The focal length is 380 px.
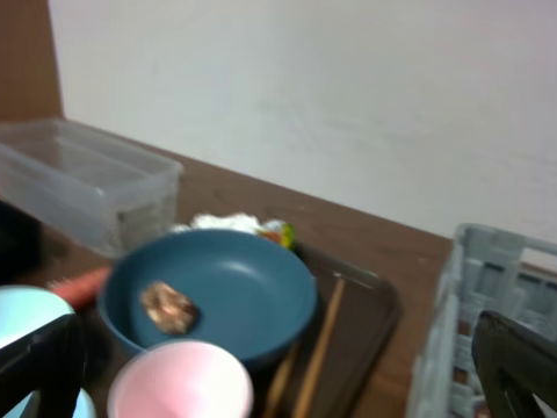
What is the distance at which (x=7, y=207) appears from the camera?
0.466 m

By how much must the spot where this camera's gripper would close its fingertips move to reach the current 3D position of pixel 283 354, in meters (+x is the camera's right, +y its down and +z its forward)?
(0.004, 0.090, 0.226)

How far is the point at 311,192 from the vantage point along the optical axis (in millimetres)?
703

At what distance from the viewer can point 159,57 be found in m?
0.782

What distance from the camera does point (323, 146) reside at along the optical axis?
0.661 meters

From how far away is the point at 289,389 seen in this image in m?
0.320

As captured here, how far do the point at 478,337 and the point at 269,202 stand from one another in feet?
1.901

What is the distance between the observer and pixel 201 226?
1.645ft

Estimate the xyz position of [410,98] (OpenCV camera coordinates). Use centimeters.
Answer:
(19.9, -16.7, 56.4)

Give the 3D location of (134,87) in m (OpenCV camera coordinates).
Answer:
(-0.325, -0.274, 0.847)

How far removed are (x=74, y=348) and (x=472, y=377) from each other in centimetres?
9.4

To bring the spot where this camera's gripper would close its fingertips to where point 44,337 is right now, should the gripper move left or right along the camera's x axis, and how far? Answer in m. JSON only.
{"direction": "left", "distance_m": 0.049}

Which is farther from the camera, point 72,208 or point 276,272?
point 72,208

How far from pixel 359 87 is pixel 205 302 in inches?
16.00

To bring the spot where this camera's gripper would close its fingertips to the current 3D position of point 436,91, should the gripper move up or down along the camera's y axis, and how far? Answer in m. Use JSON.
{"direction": "up", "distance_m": 0.206}

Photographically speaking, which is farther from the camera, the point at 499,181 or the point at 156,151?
the point at 156,151

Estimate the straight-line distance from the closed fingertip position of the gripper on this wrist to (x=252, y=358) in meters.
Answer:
0.208

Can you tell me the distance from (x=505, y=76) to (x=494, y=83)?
0.047 feet

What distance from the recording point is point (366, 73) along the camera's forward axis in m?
0.584

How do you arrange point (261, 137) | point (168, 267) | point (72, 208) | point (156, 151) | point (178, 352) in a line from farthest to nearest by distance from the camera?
point (156, 151), point (261, 137), point (72, 208), point (168, 267), point (178, 352)

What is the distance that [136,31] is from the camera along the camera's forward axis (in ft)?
2.596

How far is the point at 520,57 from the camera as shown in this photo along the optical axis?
1.579 ft

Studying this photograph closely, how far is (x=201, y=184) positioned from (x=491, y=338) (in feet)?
2.138

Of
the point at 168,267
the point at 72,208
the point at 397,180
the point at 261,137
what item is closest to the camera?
the point at 168,267

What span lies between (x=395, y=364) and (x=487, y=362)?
0.308 metres

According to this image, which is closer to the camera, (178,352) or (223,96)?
(178,352)

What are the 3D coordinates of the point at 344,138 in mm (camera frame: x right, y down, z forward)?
(111, -119, 636)
